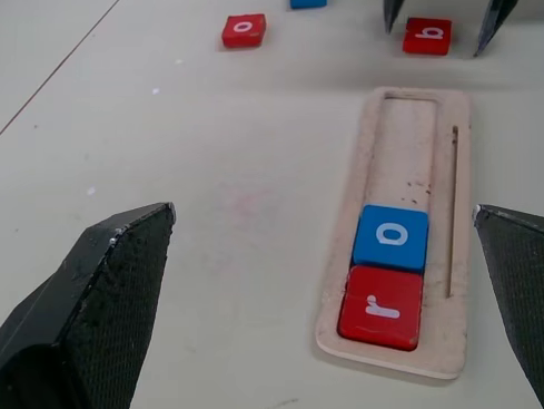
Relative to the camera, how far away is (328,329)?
176 millimetres

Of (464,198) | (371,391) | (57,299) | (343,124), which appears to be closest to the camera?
(57,299)

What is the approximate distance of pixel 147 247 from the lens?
85mm

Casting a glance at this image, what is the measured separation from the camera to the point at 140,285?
0.267 ft

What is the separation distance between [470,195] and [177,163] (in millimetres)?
154

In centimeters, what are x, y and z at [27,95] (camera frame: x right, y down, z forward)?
(-17.1, -7.7, 30.6)

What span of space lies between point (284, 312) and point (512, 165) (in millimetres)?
138

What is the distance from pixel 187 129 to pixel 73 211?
0.256 feet

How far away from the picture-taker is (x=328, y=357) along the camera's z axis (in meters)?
0.17

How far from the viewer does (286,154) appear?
0.24m

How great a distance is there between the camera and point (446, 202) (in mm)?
205

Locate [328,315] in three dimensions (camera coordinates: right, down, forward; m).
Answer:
(0.023, 0.045, 0.179)

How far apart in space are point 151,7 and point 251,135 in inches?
7.47

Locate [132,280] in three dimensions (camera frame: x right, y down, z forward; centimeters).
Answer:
(-2.4, 1.3, 7.8)

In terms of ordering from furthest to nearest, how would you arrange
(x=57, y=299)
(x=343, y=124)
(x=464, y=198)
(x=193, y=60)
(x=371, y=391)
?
(x=193, y=60) > (x=343, y=124) > (x=464, y=198) > (x=371, y=391) > (x=57, y=299)

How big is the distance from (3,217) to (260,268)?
0.480 ft

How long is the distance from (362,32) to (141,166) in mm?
180

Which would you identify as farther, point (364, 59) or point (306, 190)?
point (364, 59)

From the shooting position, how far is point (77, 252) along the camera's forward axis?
0.235 ft

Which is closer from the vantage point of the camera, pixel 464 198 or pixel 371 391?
pixel 371 391

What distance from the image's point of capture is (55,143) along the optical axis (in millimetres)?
271

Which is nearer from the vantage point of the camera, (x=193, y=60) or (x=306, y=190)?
(x=306, y=190)

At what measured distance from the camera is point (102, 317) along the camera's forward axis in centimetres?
6.8
